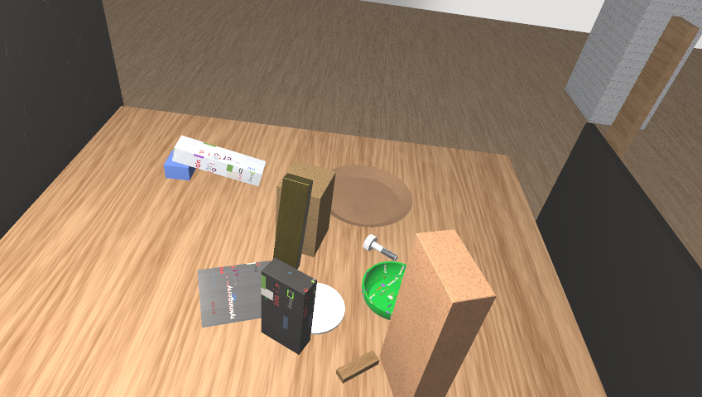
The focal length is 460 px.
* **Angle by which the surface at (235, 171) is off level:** 90°
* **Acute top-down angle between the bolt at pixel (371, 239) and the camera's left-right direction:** 37°
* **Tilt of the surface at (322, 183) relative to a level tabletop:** 1°
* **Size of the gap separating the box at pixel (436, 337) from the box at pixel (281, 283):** 102 mm
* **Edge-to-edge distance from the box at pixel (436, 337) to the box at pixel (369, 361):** 6 mm
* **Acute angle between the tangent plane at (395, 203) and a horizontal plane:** 2°
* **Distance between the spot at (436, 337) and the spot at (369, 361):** 192 mm
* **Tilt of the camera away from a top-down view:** 51°
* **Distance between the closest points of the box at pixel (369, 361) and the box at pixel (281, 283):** 57 mm
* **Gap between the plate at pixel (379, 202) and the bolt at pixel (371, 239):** 20 mm
